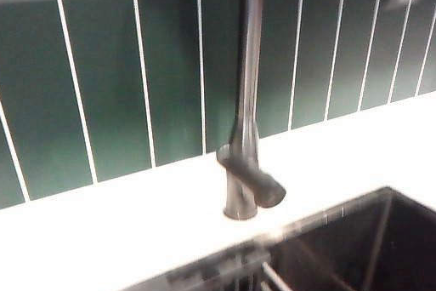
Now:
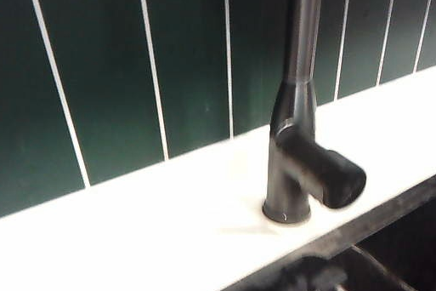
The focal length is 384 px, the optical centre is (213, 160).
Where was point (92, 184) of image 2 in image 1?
[99, 181]
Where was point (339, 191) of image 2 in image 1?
[266, 195]
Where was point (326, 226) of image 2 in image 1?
[267, 224]
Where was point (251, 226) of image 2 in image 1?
[213, 221]
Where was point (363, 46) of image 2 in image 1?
[312, 91]
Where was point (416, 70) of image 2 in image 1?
[360, 109]
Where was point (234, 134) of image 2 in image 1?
[206, 152]
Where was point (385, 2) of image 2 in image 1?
[329, 60]
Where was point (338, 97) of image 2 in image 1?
[292, 128]
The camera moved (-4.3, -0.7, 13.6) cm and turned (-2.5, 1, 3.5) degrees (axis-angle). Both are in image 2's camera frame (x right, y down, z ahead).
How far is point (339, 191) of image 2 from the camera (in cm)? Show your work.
Same point in image 1: (266, 195)
Lens distortion: small
Without the rotation = (266, 195) rotated by (2.5, -1, -3.5) degrees = (261, 175)
Shift in x = 261 - 339 = -78 px
Pixels from centre = 261 - 213 = 48 px
Depth = (focal length · move right - pixels from centre · move ahead) / shift = (384 · (-4.3) - 48 · 13.6) / (-78) = (-1651.2 - 652.8) / (-78) = -2304 / (-78) = 29.5 cm
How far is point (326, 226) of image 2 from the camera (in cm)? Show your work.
Same point in image 1: (267, 224)
Lens distortion: small
Without the rotation = (267, 224) rotated by (2.5, -1, -3.5) degrees = (263, 204)
Shift in x = 263 - 326 = -63 px
Pixels from centre = 263 - 213 = 50 px
Depth = (focal length · move right - pixels from centre · move ahead) / shift = (384 · (-4.3) - 50 · 13.6) / (-63) = (-1651.2 - 680) / (-63) = -2331.2 / (-63) = 37.0 cm
